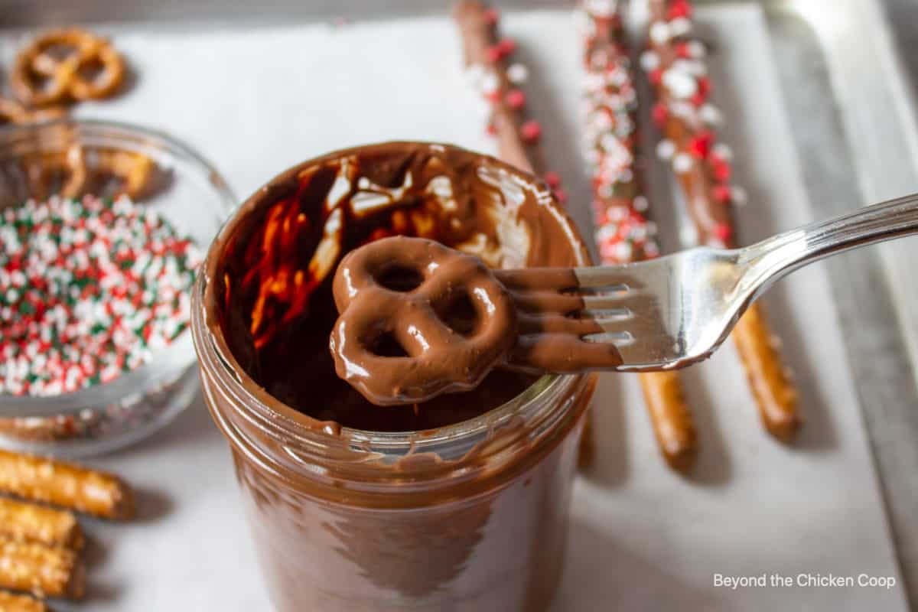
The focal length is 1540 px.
Query: Range to the glass jar rim seen at (x=362, y=438) in centimeters? Return JSON.
Result: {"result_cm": 29.7}
Query: Pick the farther one: point (x=489, y=212) or point (x=123, y=319). Return JSON.
Result: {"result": "point (x=123, y=319)"}
Query: Judging from the image, how far is point (x=489, y=212) from the glass jar rim seen at (x=362, y=438) in centimeters? Return JSON.
Result: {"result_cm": 8.3}
Query: Taking depth into account, what's the distance between point (x=123, y=319) and point (x=140, y=473) in centimeters? Return JSON.
Result: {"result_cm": 4.6}
